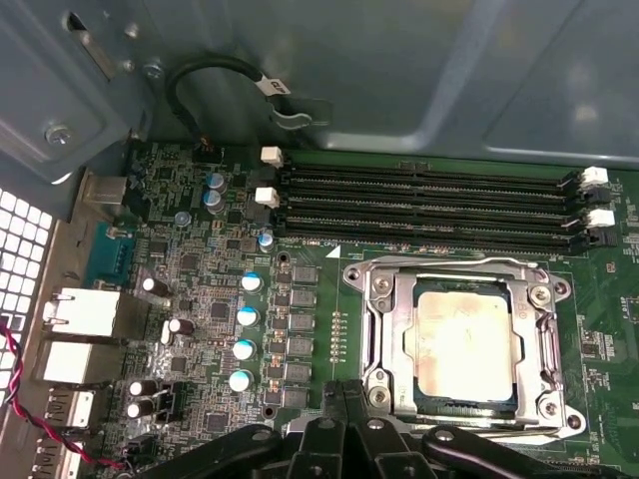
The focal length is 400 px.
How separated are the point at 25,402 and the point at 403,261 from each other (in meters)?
0.155

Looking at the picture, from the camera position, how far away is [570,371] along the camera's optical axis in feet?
0.552

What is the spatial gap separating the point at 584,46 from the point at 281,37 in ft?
0.331

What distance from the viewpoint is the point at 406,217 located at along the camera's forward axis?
7.33 inches

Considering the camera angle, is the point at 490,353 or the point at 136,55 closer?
the point at 136,55

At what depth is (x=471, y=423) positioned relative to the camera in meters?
0.158

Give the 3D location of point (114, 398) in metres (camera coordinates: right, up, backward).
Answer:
(-0.085, -0.065, -0.164)

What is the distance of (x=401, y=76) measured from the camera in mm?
152

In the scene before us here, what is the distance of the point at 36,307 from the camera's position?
0.141 metres

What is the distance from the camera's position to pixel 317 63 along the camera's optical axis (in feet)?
0.485

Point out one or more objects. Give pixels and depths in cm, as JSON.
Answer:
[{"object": "cpu", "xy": [464, 345], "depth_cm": 16.3}, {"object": "green motherboard", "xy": [200, 300], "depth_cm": 17.7}]

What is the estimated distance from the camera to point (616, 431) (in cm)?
16.2

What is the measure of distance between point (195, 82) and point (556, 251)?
174mm

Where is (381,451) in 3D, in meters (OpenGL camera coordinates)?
(0.015, -0.050, -0.095)

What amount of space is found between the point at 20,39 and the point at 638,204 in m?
0.251

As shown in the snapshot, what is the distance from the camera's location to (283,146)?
19.9 cm

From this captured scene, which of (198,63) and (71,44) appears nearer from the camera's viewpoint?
(71,44)

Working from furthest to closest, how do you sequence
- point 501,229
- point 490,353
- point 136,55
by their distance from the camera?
point 501,229
point 490,353
point 136,55
